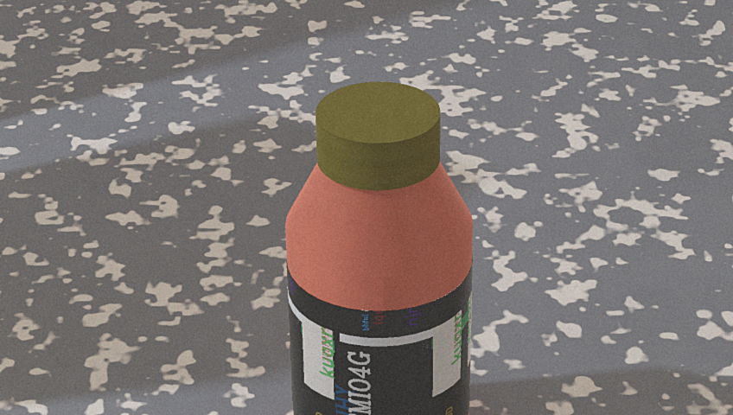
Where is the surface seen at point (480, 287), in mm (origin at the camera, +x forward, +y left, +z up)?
(577, -34, -24)

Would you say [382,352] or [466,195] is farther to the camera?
[466,195]

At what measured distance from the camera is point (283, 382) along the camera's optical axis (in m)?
0.54

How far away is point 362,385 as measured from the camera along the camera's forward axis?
47.4cm

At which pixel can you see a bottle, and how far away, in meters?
[379, 263], 0.455 meters

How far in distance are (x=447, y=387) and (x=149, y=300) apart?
0.413 ft

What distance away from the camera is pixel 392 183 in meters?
0.45

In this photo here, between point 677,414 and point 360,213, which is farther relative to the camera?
point 677,414

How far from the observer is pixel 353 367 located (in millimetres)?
471

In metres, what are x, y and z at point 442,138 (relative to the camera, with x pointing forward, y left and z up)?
(0.652, -0.026, 0.023)

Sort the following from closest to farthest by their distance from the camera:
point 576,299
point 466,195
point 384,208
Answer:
point 384,208 < point 576,299 < point 466,195

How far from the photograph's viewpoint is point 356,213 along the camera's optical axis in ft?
1.49

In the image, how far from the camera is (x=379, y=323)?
46.3 cm

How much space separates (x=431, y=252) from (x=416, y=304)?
14 mm

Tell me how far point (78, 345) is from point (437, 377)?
12.7cm

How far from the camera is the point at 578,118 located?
662 mm

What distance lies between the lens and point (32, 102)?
2.221ft

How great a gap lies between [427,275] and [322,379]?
42mm
